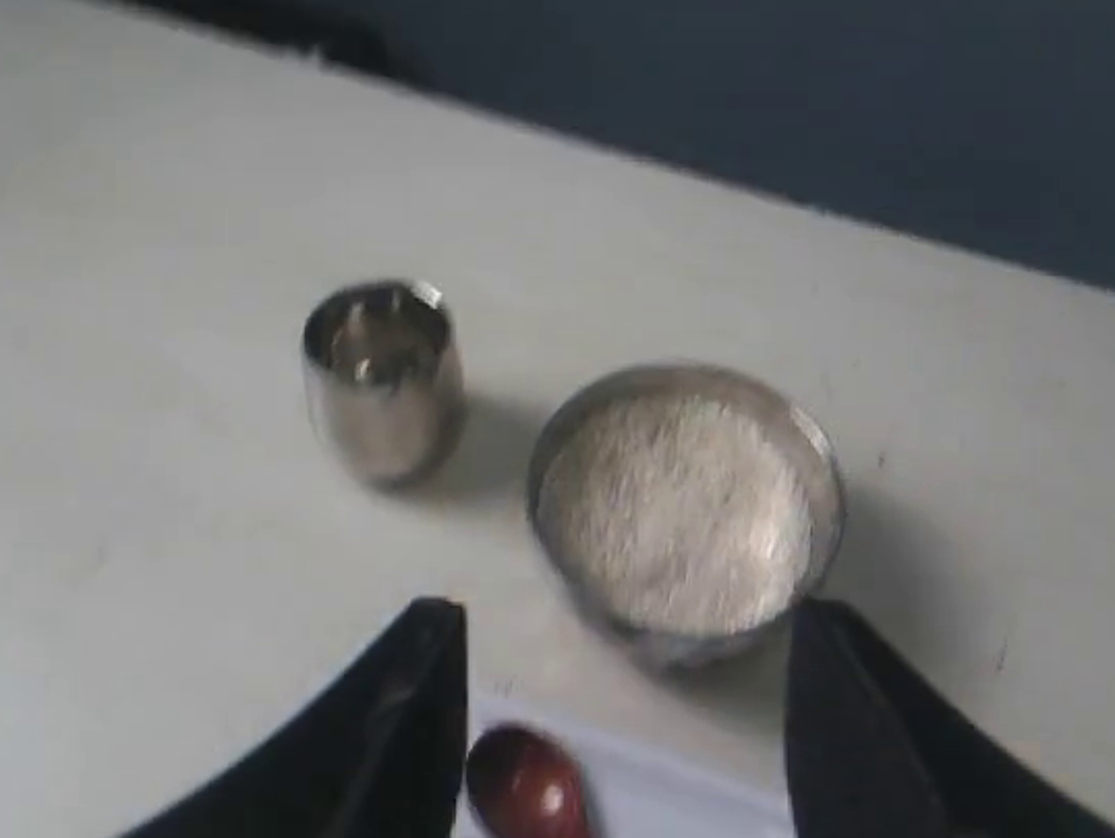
The small steel cup measures seven centimetres across.
Tip to tip, the small steel cup measures about ten centimetres.
The reddish-brown wooden spoon has a depth from the camera of forty-one centimetres.
In camera coordinates, the steel bowl has a depth of forty-seven centimetres.
The camera sees the small steel cup at a depth of forty-nine centimetres.
